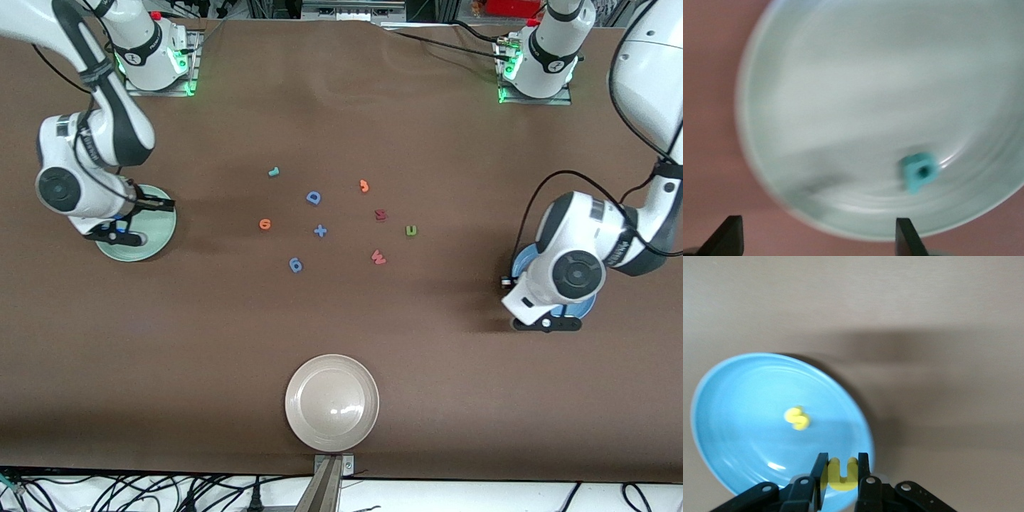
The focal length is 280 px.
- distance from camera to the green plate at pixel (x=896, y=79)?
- around 17.6cm
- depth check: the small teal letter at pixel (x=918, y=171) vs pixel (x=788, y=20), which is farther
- the small teal letter at pixel (x=918, y=171)
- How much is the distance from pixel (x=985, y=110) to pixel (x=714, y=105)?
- around 18.0cm
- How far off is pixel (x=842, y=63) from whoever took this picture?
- around 16.6cm
